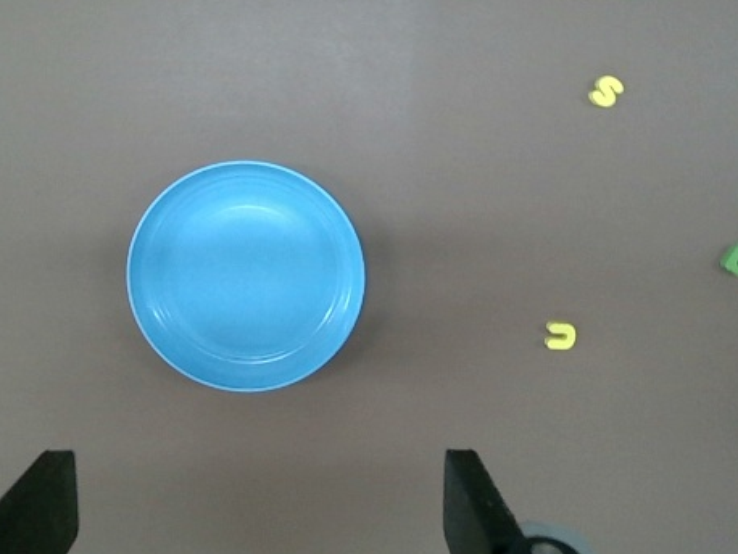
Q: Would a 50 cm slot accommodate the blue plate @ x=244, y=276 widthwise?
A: yes
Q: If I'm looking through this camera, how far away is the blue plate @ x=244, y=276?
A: approximately 54.0 cm
